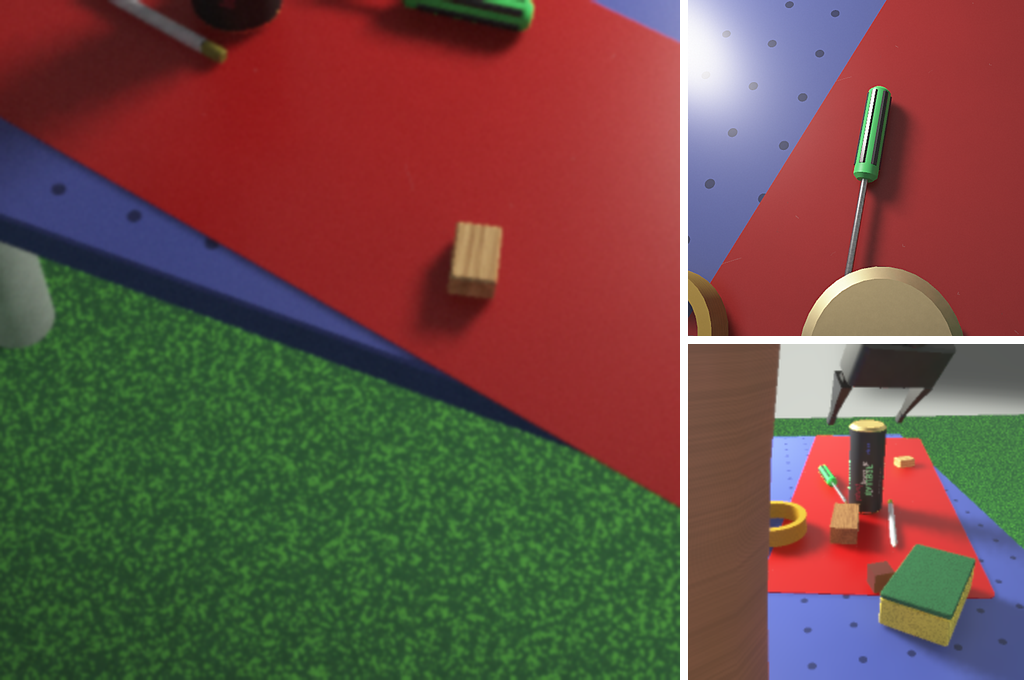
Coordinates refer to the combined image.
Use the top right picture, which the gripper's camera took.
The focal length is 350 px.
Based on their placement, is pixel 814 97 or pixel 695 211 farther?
pixel 814 97

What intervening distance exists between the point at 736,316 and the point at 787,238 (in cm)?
6.1

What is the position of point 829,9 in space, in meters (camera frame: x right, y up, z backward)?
(-0.024, 0.145, -0.326)

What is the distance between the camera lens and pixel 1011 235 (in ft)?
0.801

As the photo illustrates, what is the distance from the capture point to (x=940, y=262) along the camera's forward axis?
9.55 inches

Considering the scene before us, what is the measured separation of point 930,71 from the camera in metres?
0.294

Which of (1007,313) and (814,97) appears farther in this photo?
(814,97)

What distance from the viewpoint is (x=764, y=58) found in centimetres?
31.4

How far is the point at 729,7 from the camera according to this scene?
337 millimetres

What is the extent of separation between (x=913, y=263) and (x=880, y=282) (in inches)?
5.37

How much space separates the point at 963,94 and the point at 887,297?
0.213m

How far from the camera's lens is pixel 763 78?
308mm

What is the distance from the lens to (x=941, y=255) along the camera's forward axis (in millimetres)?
244

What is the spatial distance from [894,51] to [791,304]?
21.6 centimetres

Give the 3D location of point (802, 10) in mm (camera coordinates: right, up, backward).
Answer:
(-49, 145, -329)

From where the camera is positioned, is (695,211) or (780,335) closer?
(780,335)

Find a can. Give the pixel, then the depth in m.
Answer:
(881, 306), 0.112 m

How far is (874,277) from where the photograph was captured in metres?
0.116

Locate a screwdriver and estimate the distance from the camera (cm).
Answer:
[868,155], 25.4 cm
